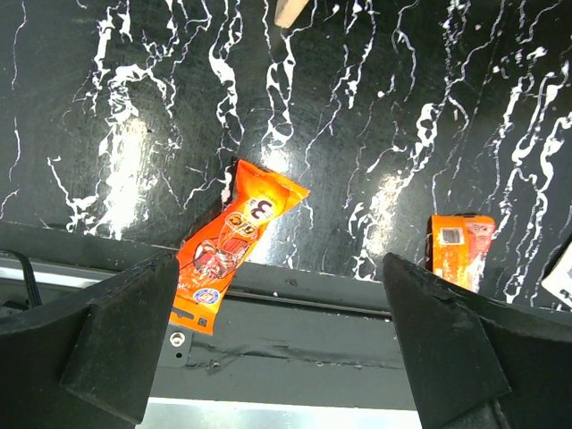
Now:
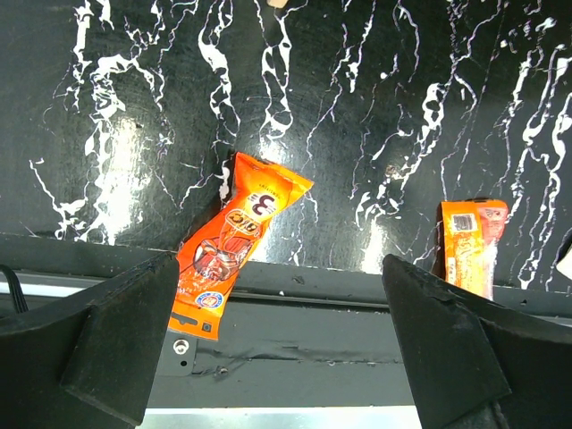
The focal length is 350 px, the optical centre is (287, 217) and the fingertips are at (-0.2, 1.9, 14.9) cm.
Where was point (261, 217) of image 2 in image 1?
[259, 221]
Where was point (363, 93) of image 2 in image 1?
[360, 109]
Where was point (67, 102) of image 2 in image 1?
[85, 106]
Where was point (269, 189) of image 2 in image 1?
[267, 195]
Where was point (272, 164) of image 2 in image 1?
[271, 171]
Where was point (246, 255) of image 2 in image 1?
[243, 255]
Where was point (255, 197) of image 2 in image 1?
[253, 202]
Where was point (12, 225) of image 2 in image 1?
[28, 217]
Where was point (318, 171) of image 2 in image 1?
[315, 180]
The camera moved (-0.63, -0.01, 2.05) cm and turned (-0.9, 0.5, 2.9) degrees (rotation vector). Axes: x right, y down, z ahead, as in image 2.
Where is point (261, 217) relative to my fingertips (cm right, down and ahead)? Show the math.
Match in image 1: (259, 221)
Lens distortion: small
With the camera's turn undone = (259, 221) rotated by (0.9, -0.5, -2.9) degrees = (256, 217)
Parallax in x = 256 - 261 = -5 px, too small to triangulate
Depth ≈ 29.3 cm
Right of the camera = (x - centre x) · depth / focal length = (261 - 287) · 29.3 / 350 = -2.2 cm
Down from the camera = (y - centre y) · depth / focal length = (217 - 217) · 29.3 / 350 = 0.0 cm
From the fingertips = (right, down, depth) - fingertips = (-2.2, 0.0, 29.3) - (-0.2, 1.9, 14.9) = (-2.0, -1.9, 14.4) cm
Is that point where the fingertips would close? no
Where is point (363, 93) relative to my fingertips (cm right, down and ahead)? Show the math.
Match in image 1: (360, 109)
Lens distortion: small, but there's too little parallax to triangulate reliably
Depth ≈ 32.8 cm
Right of the camera ≈ 7.2 cm
Down from the camera ≈ -11.8 cm
From the fingertips = (right, down, depth) - fingertips = (7.2, -11.8, 32.8) - (-0.2, 1.9, 14.9) = (7.4, -13.7, 17.9) cm
Is that point where the fingertips would close? no
